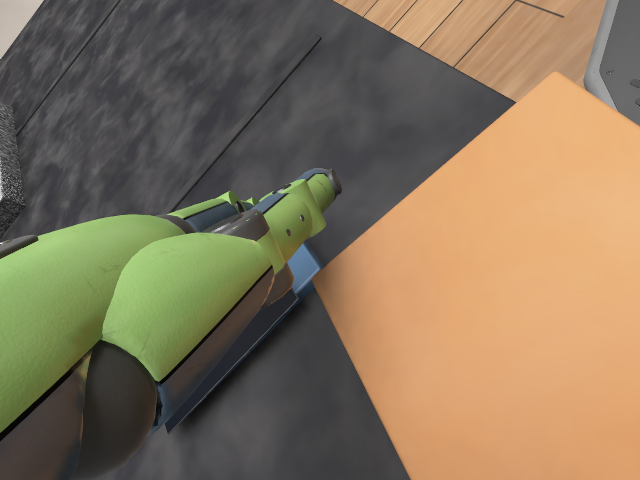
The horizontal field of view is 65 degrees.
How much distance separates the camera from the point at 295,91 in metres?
0.38

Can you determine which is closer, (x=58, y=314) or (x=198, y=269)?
(x=58, y=314)

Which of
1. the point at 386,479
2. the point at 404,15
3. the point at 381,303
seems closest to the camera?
the point at 381,303

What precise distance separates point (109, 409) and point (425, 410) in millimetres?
84

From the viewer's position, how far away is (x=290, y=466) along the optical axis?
0.858ft

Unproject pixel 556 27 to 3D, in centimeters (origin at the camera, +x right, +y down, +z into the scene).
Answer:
(54.5, -49.0, 114.8)

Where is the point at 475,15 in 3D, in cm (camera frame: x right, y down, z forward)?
(40.8, -58.9, 130.7)

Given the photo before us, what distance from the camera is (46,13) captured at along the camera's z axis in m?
0.93

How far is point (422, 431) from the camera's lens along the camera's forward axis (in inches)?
5.04

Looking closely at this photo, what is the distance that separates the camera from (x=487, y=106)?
275 mm

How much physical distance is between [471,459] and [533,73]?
119.5 cm

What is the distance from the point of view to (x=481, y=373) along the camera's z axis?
0.410ft

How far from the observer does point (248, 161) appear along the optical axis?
38.5 centimetres

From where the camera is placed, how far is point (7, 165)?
0.66 m

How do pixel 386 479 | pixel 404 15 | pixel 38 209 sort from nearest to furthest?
pixel 386 479
pixel 38 209
pixel 404 15

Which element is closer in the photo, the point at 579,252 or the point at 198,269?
the point at 198,269

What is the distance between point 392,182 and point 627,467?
210 millimetres

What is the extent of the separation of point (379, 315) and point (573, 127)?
0.246 feet

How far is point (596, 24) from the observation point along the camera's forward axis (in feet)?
3.58

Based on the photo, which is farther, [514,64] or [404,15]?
[404,15]

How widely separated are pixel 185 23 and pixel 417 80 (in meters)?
0.35

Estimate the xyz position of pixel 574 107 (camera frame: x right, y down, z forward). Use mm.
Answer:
(70, -37, 137)
